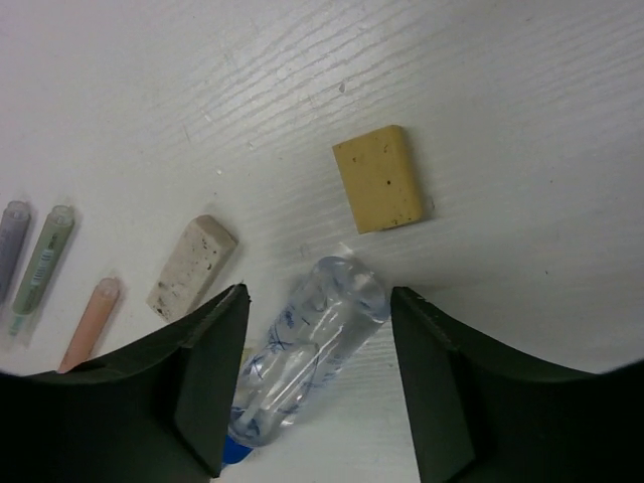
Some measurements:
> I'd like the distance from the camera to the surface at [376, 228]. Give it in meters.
0.135 m.
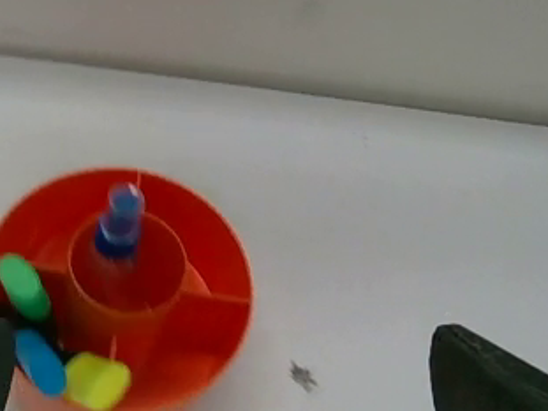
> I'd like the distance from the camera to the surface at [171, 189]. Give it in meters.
0.419 m.
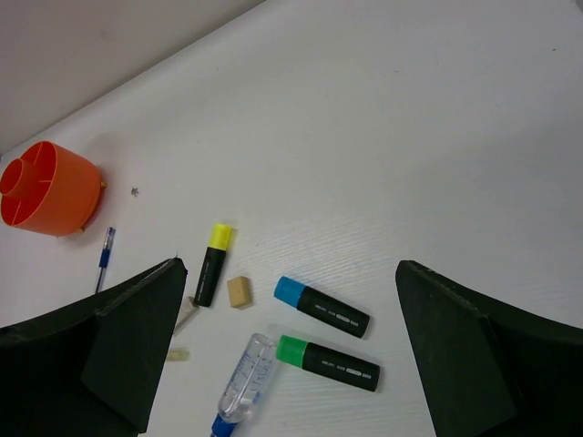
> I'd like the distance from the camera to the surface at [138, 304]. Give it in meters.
0.107 m.
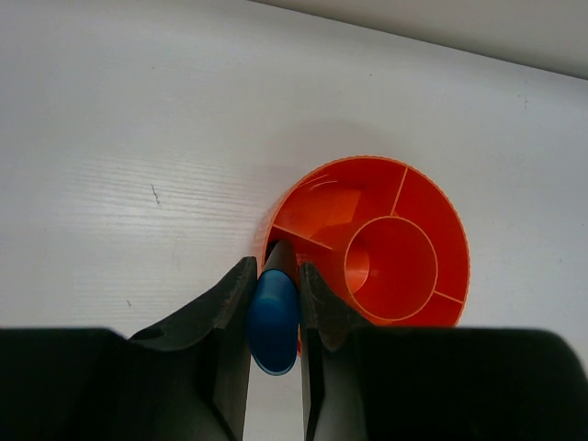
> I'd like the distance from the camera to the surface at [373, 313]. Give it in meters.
0.226 m.
